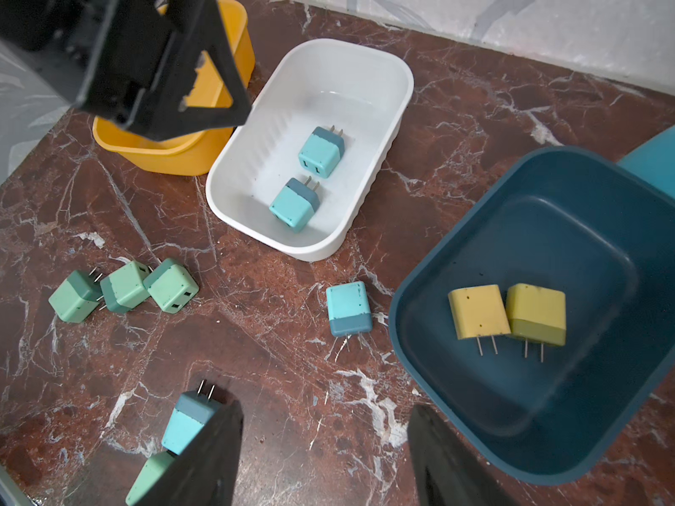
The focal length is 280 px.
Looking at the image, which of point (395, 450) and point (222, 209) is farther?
point (222, 209)

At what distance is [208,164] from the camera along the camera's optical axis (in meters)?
0.362

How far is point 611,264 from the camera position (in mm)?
292

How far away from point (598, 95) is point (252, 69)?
45.2cm

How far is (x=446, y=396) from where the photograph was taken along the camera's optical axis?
26.8 cm

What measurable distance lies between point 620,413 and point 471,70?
1.243 feet

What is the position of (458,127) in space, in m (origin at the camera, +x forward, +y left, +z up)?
(0.365, -0.150, 0.146)

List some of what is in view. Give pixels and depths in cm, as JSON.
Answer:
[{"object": "dark blue box", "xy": [445, 363], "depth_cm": 27.8}]

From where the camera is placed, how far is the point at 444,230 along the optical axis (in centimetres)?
32.6

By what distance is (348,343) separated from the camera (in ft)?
0.973

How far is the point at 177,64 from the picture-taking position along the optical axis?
0.125m

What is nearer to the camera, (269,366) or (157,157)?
(269,366)

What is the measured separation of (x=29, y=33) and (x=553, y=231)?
403 millimetres

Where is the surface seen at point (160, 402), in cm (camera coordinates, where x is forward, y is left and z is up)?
(29.5, 19.0, -14.9)

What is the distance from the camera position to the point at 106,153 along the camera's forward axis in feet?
1.362

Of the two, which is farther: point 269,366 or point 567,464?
point 269,366

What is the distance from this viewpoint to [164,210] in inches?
14.64

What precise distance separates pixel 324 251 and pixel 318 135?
0.489 feet
